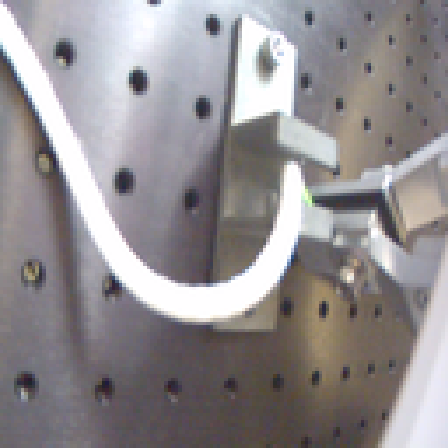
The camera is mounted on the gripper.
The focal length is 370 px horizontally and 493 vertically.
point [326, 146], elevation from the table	2.8 cm.
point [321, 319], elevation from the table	0.0 cm.
